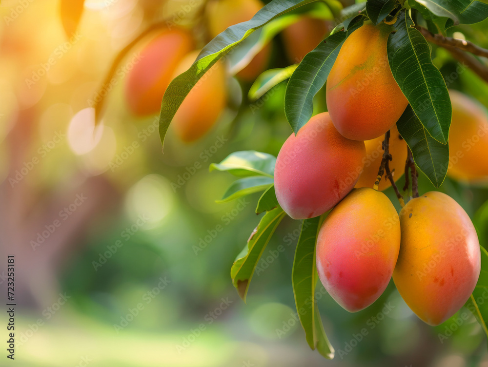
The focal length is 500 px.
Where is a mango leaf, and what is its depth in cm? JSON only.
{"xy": [308, 287], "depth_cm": 49.9}
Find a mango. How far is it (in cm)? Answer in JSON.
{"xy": [437, 257], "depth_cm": 38.4}
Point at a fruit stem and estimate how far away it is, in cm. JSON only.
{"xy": [386, 169], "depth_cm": 41.7}
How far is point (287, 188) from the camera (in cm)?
40.7
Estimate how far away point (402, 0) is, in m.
0.374
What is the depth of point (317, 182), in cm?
39.5
